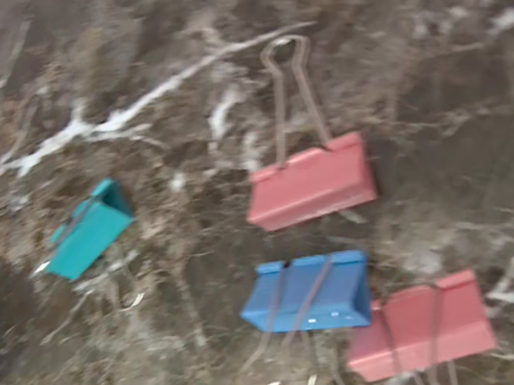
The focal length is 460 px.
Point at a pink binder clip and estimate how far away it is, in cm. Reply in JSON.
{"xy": [322, 182], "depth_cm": 18.4}
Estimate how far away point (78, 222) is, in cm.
22.5
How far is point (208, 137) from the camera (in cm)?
22.4
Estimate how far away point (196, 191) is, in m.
0.225
